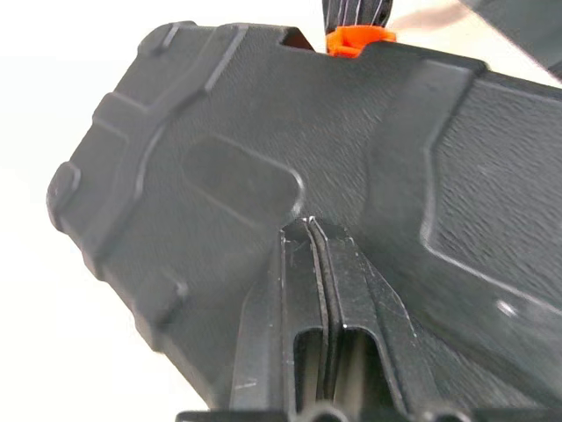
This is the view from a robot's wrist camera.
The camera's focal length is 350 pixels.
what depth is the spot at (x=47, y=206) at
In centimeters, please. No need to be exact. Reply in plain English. The depth of the spot at (x=47, y=206) is 21 centimeters.
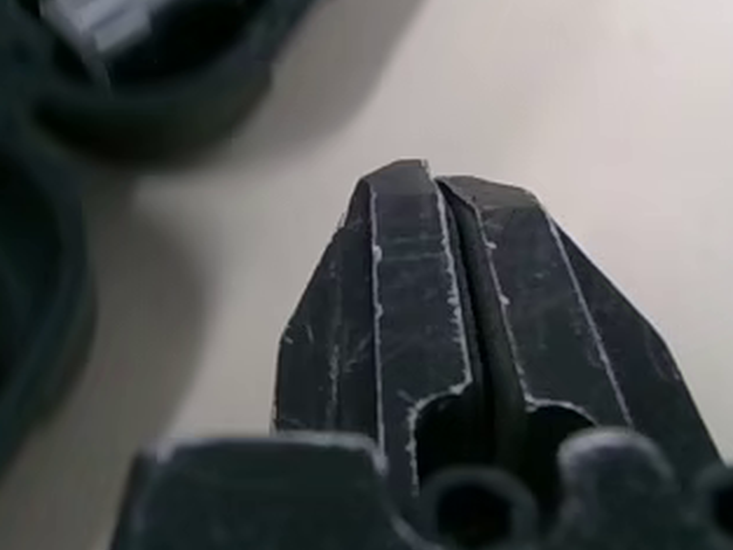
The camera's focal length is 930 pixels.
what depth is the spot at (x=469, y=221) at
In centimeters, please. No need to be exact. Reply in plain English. The depth of the spot at (x=469, y=221) is 8 centimeters.
